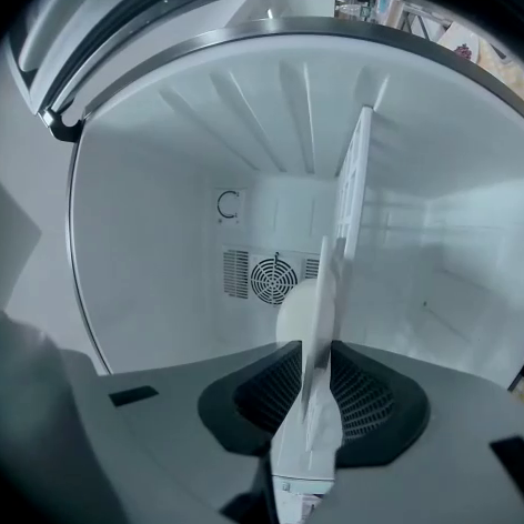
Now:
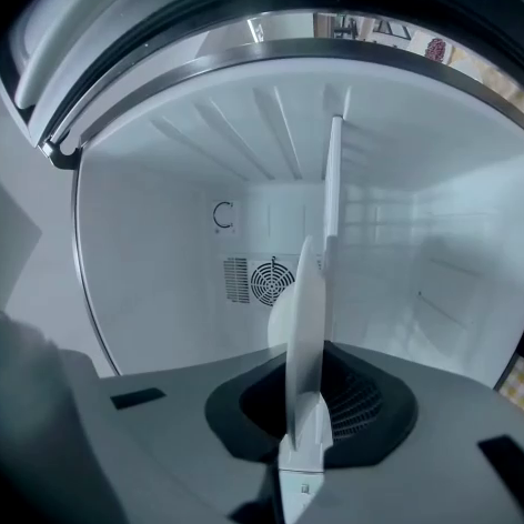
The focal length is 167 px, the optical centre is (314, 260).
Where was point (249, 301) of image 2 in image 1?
[247, 297]
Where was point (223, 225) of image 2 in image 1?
[227, 215]
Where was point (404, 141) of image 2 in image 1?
[432, 143]
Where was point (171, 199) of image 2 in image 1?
[175, 183]
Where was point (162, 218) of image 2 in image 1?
[164, 202]
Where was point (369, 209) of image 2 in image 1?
[380, 212]
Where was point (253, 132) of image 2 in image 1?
[271, 115]
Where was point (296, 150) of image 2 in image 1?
[315, 141]
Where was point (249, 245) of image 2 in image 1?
[252, 239]
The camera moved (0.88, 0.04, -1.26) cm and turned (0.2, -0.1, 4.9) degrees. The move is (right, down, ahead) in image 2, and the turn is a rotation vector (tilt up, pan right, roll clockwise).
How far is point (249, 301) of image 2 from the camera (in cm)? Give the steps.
Same point in image 1: (247, 297)
Lens distortion: small
Without the rotation = (247, 297) rotated by (-0.2, 0.1, -4.9) degrees = (251, 303)
Shift in x = 251 - 249 = 2 px, too small to triangulate
Estimated depth ~ 29.9 cm
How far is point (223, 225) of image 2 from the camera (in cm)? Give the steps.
Same point in image 1: (227, 215)
Lens distortion: too large to triangulate
Estimated depth ~ 27.4 cm
